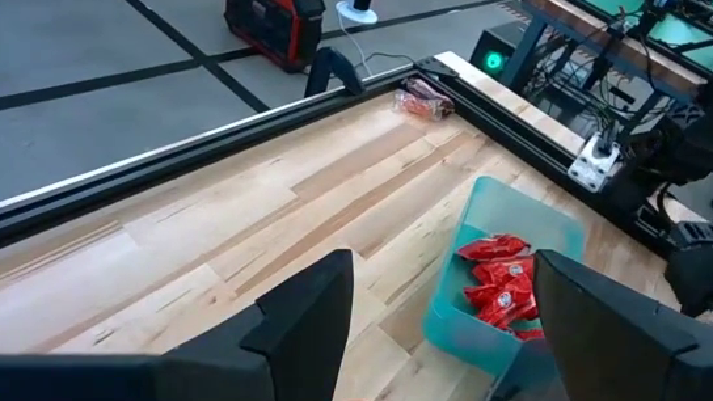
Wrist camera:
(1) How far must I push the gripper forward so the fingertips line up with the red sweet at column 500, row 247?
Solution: 31.6 centimeters
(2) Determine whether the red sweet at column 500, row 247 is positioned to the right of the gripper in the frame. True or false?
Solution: true
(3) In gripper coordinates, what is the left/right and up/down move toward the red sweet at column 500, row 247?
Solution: right 8.5 centimeters; down 15.1 centimeters
